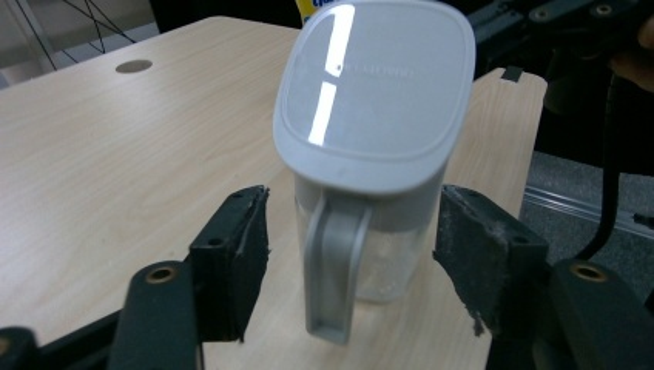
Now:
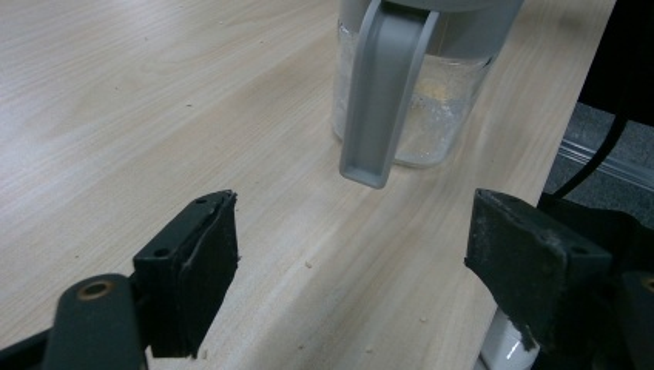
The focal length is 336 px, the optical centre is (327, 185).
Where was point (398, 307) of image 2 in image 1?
out of view
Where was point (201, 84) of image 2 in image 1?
[182, 228]
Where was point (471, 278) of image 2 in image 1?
out of view
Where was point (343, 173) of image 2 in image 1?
[310, 331]
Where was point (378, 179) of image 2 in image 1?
[342, 335]
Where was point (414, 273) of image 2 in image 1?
out of view
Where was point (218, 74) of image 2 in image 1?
[197, 216]
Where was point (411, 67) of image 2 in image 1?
[351, 262]
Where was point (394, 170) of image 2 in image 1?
[358, 309]
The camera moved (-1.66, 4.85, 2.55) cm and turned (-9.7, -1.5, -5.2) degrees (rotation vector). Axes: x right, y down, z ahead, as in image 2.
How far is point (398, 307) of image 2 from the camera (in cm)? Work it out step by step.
Same point in image 1: out of view, so can't triangulate
Depth ~ 14.0 cm
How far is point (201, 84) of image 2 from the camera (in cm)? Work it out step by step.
Same point in image 1: (182, 228)
Lens distortion: small
Without the rotation = (182, 228) rotated by (9.7, 1.5, 5.2) degrees = (192, 158)
Disparity in y = 158 - 84 = 74 px
Pixels from centre = 158 - 185 = -27 px
Depth = (focal length * move down - pixels from centre * move ahead) / disparity = (336 * 4.85 - (-27) * 2.55) / 74 = (1629.6 - (-68.85)) / 74 = 1698.45 / 74 = 23.0 cm
